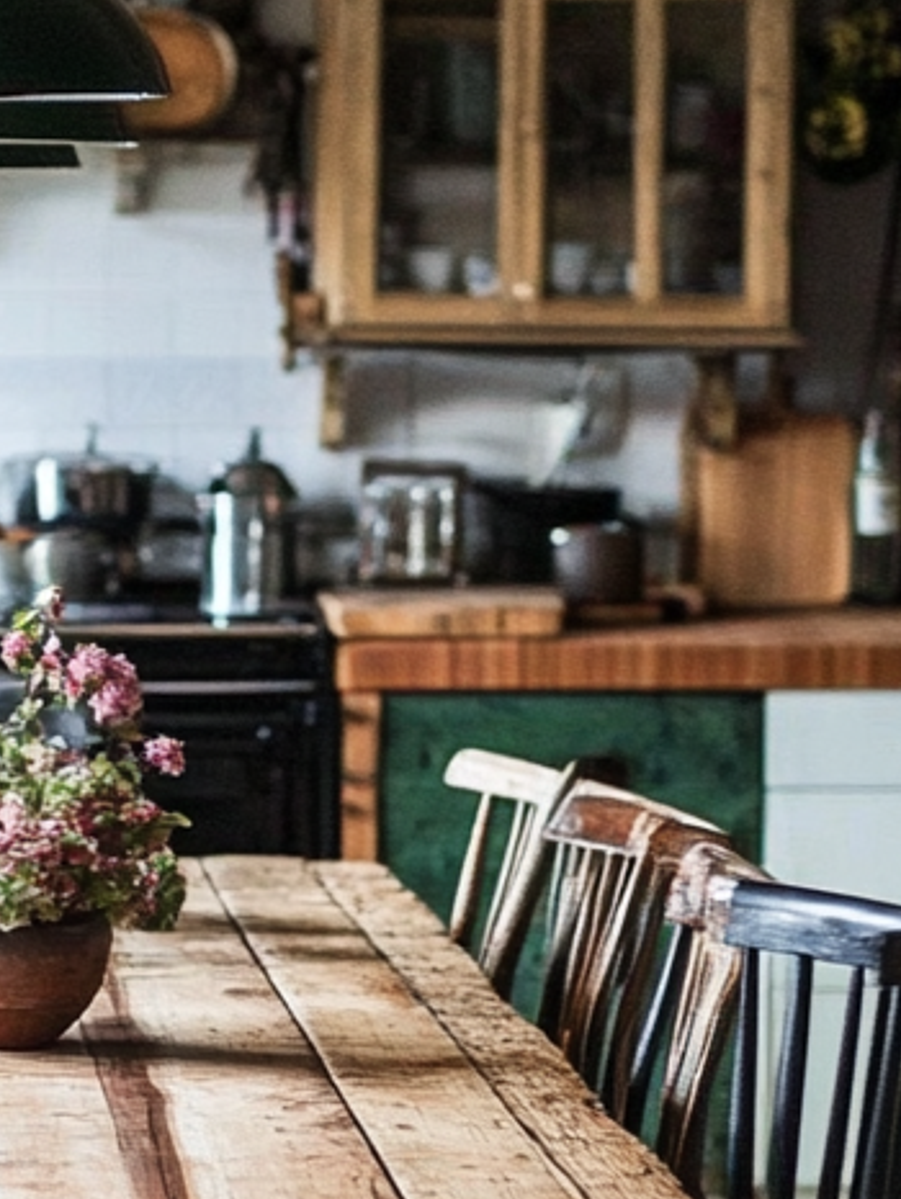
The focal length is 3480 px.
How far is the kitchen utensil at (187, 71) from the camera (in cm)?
646.5
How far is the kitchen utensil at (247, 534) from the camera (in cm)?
623.0
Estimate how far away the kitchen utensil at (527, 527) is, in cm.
657.8
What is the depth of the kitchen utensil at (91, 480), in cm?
645.7
